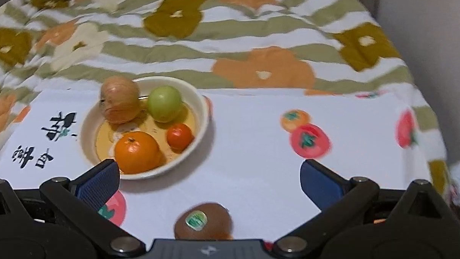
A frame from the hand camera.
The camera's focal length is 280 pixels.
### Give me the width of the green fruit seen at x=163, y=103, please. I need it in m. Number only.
0.052

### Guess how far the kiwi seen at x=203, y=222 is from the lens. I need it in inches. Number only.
10.9

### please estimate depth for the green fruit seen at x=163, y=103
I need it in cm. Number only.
41.1

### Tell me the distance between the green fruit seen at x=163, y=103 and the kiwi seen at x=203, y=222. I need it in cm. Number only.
19.0

